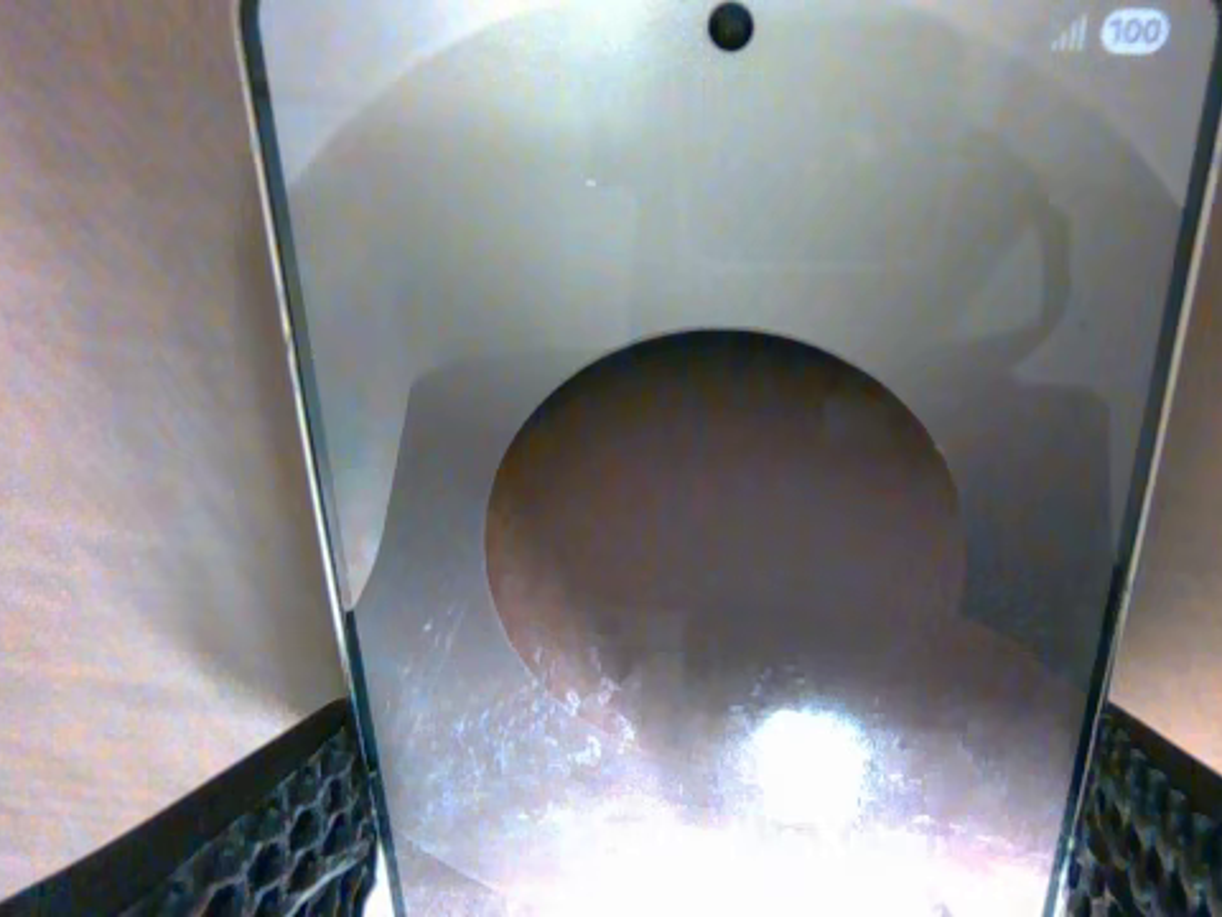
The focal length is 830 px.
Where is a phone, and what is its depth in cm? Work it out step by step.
Pixel: (737, 263)
Edge pixels: (306, 458), (1157, 458)
Span in pixels = 1157 - 306 = 851 px
Physical span ≈ 8.7 cm
Distance = focal length * physical span / span in pixels = 830 * 8.7 / 851 = 8.5 cm
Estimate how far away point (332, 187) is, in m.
0.07
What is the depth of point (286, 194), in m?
0.07
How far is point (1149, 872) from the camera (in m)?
0.08
